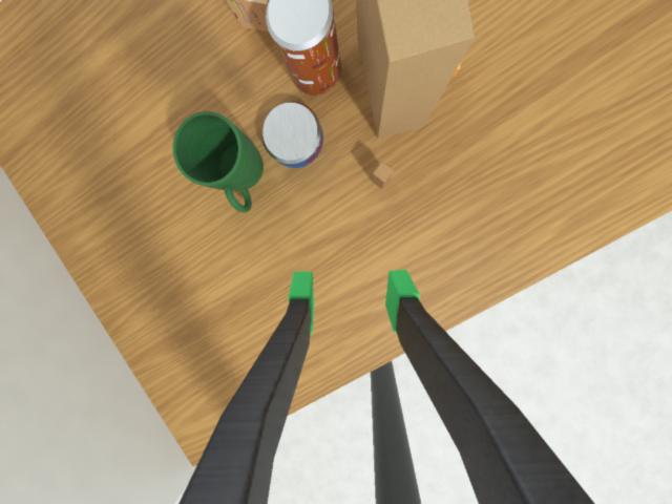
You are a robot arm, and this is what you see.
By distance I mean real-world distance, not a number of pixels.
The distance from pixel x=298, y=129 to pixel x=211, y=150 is 134 millimeters.
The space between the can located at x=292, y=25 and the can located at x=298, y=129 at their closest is 23 millimeters.
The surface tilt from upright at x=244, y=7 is 0 deg.
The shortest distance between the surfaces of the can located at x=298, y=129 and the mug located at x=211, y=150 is 11 millimeters.
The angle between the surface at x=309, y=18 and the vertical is 90 deg.
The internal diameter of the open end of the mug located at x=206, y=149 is 80 millimeters.
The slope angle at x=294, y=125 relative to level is 0 deg.
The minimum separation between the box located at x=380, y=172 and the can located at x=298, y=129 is 87 millimeters.
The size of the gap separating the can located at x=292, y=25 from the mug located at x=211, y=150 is 98 millimeters.
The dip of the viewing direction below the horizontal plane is 82 deg.
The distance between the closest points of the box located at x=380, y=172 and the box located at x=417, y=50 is 45 millimeters.
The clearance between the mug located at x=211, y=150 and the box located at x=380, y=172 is 159 millimeters.
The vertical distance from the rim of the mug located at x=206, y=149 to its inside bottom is 90 millimeters.
